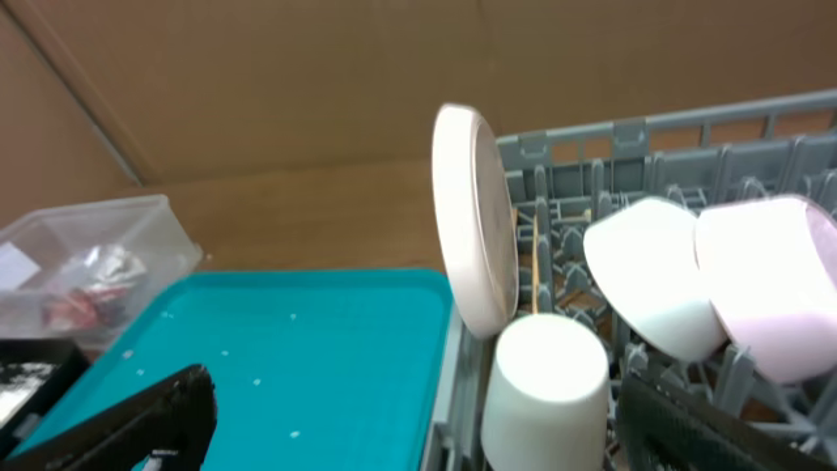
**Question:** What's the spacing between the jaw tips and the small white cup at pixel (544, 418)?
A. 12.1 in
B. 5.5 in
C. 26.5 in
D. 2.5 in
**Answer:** B. 5.5 in

